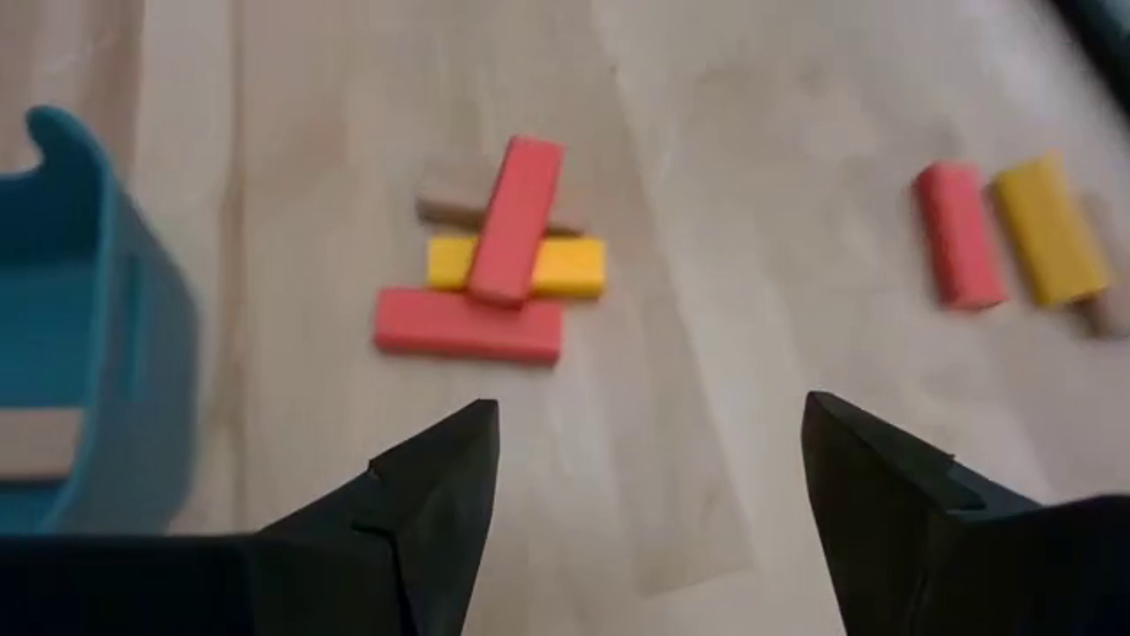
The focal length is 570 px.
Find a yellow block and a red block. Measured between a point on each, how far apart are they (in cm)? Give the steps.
Yellow block: at (1056, 248), depth: about 27.4 cm
Red block: at (429, 320), depth: about 22.8 cm
Gap across the image: about 29.4 cm
Depth gap = 27.4 - 22.8 = 4.6 cm
Straight-line distance = sqrt(gap across the image^2 + depth gap^2) = sqrt(29.4^2 + 4.6^2) = 29.8 cm
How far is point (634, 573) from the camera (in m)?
0.215
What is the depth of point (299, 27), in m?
0.293
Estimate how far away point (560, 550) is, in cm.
21.5
